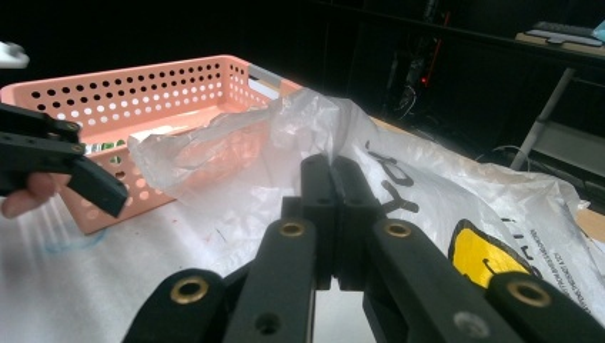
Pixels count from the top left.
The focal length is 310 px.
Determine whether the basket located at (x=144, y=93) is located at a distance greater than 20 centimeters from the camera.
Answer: Yes
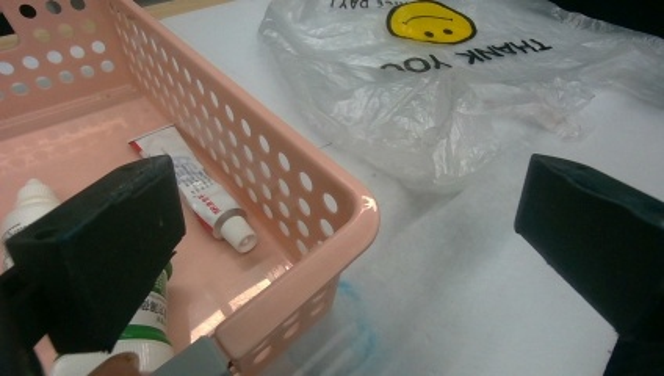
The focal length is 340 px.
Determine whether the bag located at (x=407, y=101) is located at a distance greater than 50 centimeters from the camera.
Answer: No
